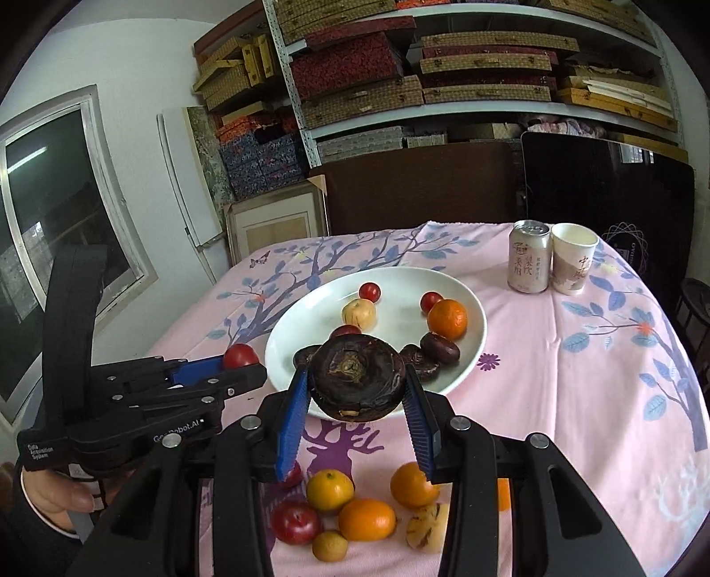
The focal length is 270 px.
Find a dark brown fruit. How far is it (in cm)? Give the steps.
Pixel: (356, 373)
Endpoints: (308, 378), (404, 378)
Size in pixels = 404 - 308 = 96 px
True size ≈ 4.0 cm
Depth = focal length × true size / size in pixels = 270 × 4.0 / 96 = 11.2 cm
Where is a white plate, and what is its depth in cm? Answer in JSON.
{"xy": [311, 319], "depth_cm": 38.1}
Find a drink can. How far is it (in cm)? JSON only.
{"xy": [531, 243], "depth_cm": 29.0}
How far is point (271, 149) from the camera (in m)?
1.233
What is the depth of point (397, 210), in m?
1.113
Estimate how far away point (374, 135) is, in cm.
102.7
